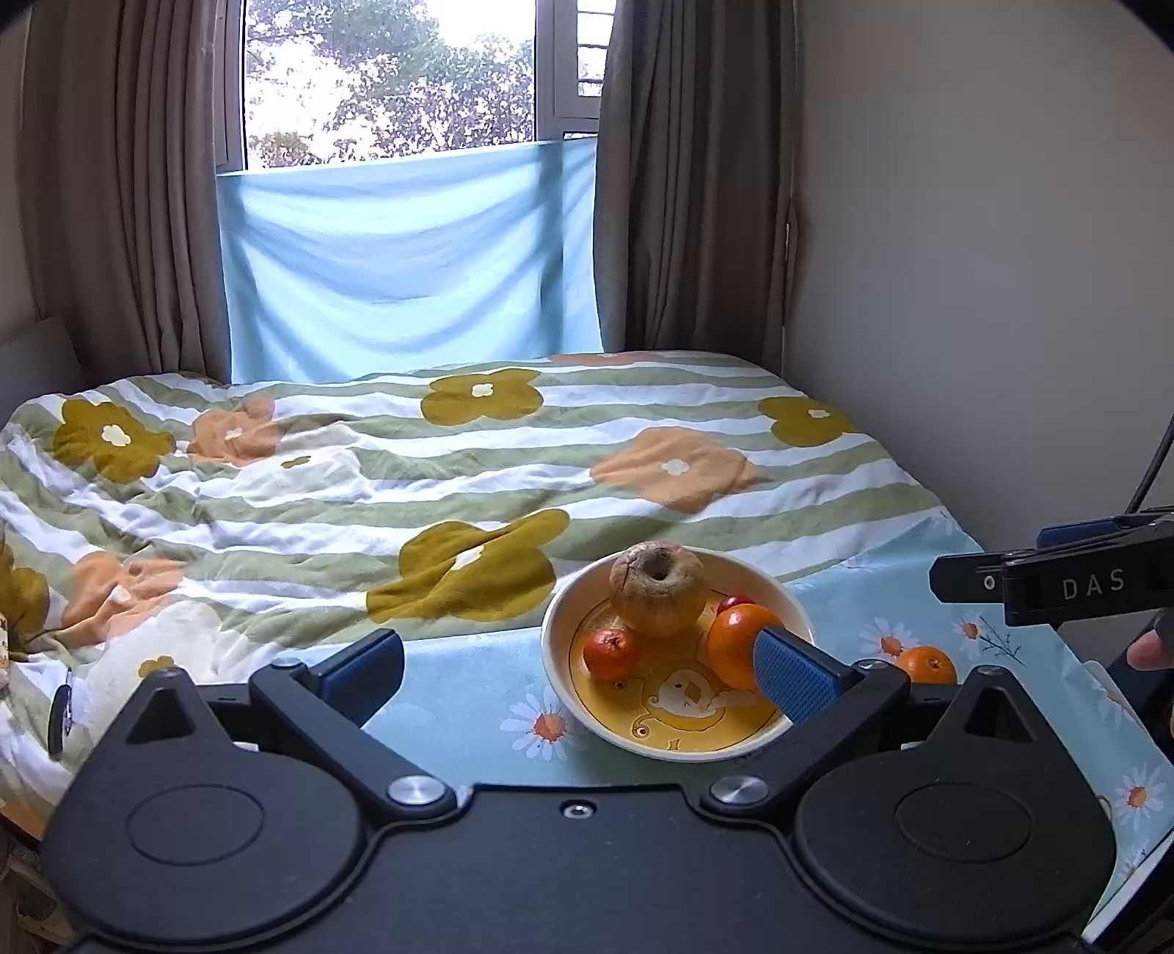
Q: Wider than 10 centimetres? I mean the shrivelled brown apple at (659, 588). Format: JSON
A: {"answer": false}
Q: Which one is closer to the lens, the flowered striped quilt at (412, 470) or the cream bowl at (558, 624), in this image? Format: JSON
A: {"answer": "cream bowl"}
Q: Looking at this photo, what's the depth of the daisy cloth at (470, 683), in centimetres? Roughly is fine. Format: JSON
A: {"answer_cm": 37}
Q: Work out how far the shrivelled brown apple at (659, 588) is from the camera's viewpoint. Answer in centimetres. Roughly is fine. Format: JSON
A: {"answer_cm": 37}
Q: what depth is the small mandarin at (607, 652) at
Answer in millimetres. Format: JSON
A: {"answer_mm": 360}
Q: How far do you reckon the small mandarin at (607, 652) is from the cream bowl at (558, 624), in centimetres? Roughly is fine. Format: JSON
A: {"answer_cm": 5}
